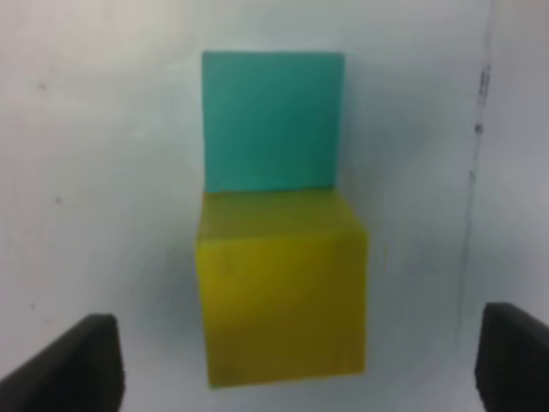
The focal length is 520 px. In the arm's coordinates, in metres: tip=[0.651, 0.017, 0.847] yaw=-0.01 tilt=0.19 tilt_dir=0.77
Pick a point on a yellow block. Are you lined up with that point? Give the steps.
Yellow block: at (283, 291)
Going straight down, the gripper lands at: (278, 313)
Gap right in the picture: about 0.001 m
Gap up in the picture: about 0.005 m
Picture right, in the arm's axes = (cos(yaw), sin(yaw)) = (cos(-0.01), sin(-0.01)) = (1.000, -0.010)
Picture up, in the arm's axes = (-sin(yaw), cos(yaw)) = (0.010, 1.000)
Move = gap right * picture right + gap up * picture up = 0.001 * (1.000, -0.010) + 0.005 * (0.010, 1.000) = (0.001, 0.005) m
Goal = tip + move = (0.651, 0.017) + (0.001, 0.005) = (0.652, 0.022) m
Length of the move = sqrt(0.001^2 + 0.005^2) = 0.005 m
Lined up (within 0.02 m)? 0.005 < 0.02, so yes
